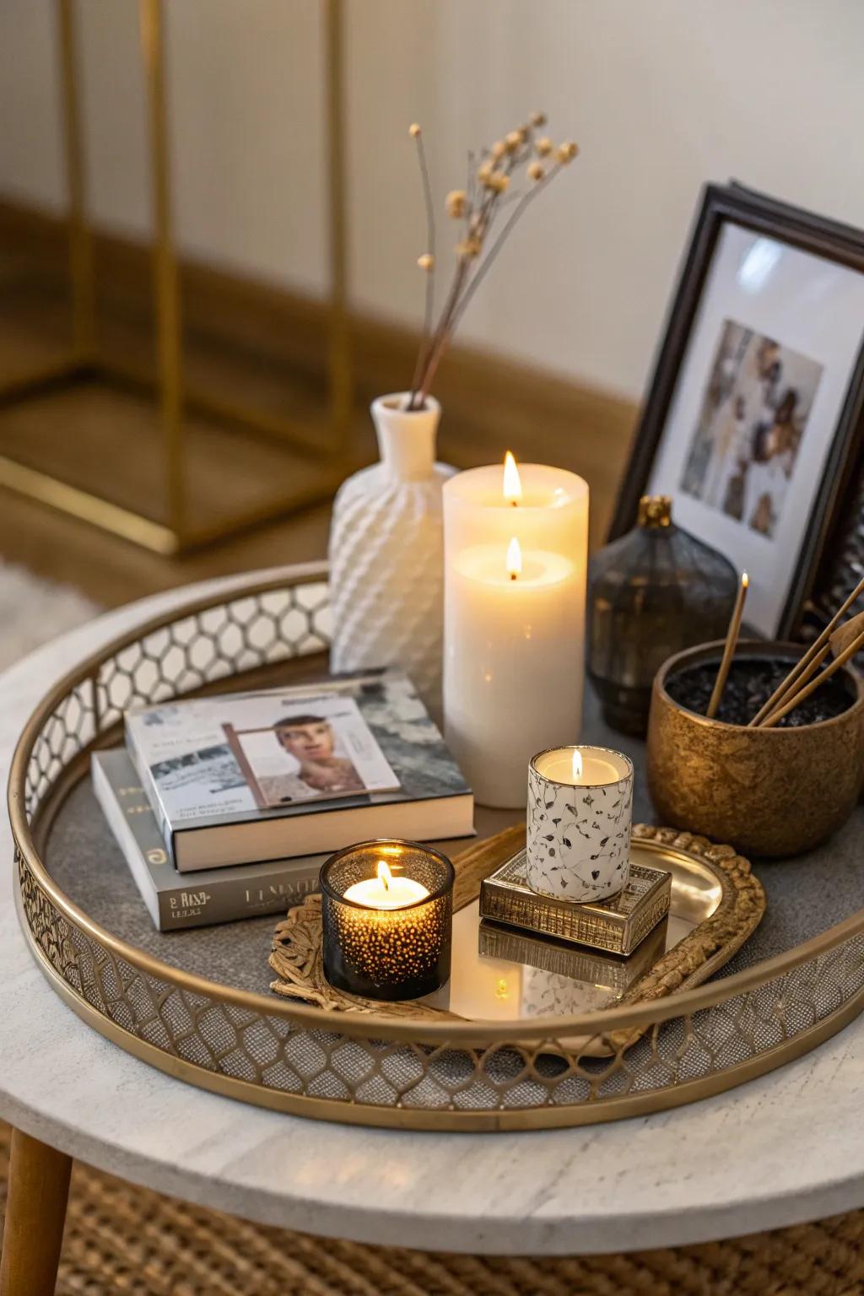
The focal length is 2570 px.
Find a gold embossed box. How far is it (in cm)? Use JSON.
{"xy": [575, 918], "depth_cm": 112.9}
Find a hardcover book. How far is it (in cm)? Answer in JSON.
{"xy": [297, 771], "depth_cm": 121.5}
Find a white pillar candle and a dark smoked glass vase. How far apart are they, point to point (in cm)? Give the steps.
White pillar candle: at (512, 619), depth ≈ 123.8 cm
Dark smoked glass vase: at (650, 609), depth ≈ 130.5 cm
Gap in the image plane ≈ 7.3 cm
Depth gap = 130.5 - 123.8 = 6.7 cm
Straight-line distance = sqrt(gap in the image plane^2 + depth gap^2) = sqrt(7.3^2 + 6.7^2) = 9.9 cm
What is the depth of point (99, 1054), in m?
1.087
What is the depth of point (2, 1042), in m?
1.095
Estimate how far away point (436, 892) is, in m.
1.095
